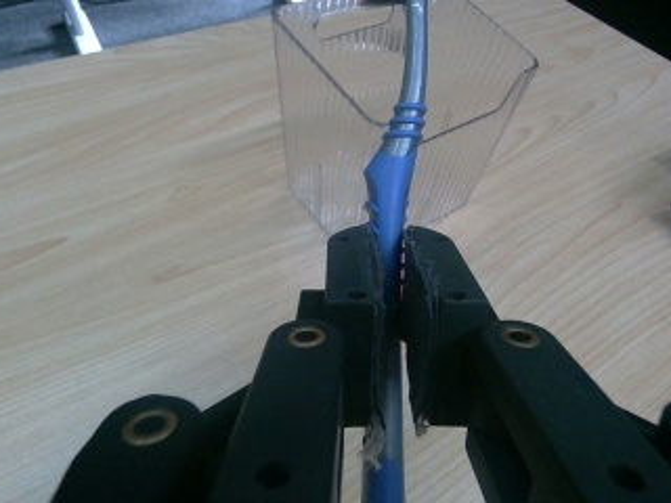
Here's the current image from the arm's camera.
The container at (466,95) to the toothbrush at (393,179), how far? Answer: Straight line: 198 mm.
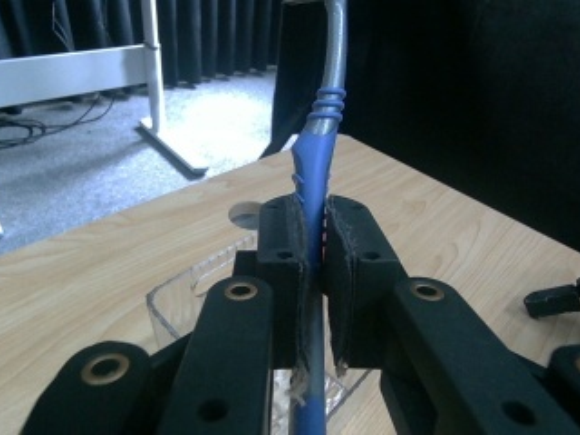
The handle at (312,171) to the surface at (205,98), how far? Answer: Straight line: 2174 mm.
